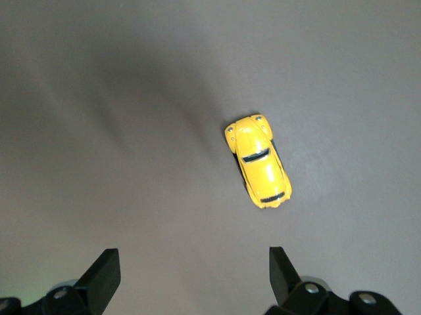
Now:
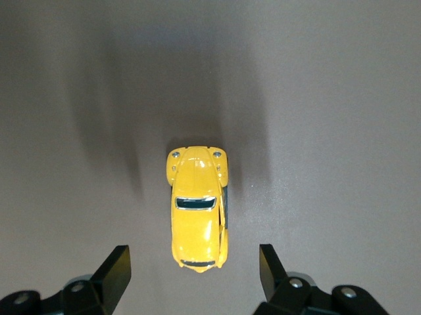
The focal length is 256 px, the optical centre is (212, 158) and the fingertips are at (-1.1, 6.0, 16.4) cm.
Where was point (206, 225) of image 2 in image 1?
[268, 168]
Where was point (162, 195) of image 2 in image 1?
[229, 163]
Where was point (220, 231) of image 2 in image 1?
[280, 169]
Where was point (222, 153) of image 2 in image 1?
[262, 116]
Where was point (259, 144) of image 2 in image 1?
[284, 100]
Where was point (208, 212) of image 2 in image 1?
[267, 159]
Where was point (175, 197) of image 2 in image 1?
[241, 157]
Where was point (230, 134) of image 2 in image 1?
[261, 102]
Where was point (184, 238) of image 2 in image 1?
[257, 183]
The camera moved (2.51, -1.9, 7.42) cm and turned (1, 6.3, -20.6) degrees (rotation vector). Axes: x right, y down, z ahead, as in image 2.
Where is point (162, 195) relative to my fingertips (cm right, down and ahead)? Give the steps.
Same point in image 1: (229, 163)
Lens distortion: small
Corrected for the turn = (229, 163) rotated by (-1, -6.3, 20.6) degrees = (198, 168)
Disparity in x = 198 - 162 = 36 px
Pixels from centre = 198 - 212 = -14 px
Depth = (focal length * move right - pixels from centre * move ahead) / disparity = (256 * 2.51 - (-14) * 7.42) / 36 = (642.56 - (-103.88)) / 36 = 746.44 / 36 = 20.7 cm
Right of the camera = (x - centre x) * depth / focal length = (162 - 212) * 20.7 / 256 = -4.0 cm
Down from the camera = (y - centre y) * depth / focal length = (195 - 158) * 20.7 / 256 = 3.0 cm
From the fingertips = (right, down, depth) - fingertips = (-4.0, 3.0, 20.7) - (-1.1, 6.0, 16.4) = (-2.9, -3.0, 4.3) cm
If I closed now, would that point be between the fingertips? no
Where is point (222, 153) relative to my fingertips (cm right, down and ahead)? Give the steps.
Same point in image 1: (262, 116)
Lens distortion: small
Corrected for the turn = (262, 116) rotated by (-1, -6.3, 20.6) degrees = (244, 136)
Disparity in x = 244 - 222 = 22 px
Pixels from centre = 244 - 212 = 32 px
Depth = (focal length * move right - pixels from centre * move ahead) / disparity = (256 * 2.51 - 32 * 7.42) / 22 = (642.56 - 237.44) / 22 = 405.12 / 22 = 18.4 cm
Right of the camera = (x - centre x) * depth / focal length = (222 - 212) * 18.4 / 256 = 0.7 cm
Down from the camera = (y - centre y) * depth / focal length = (153 - 158) * 18.4 / 256 = -0.4 cm
From the fingertips = (right, down, depth) - fingertips = (0.7, -0.4, 18.4) - (-1.1, 6.0, 16.4) = (1.8, -6.4, 2.0) cm
If I closed now, would that point be between the fingertips? no
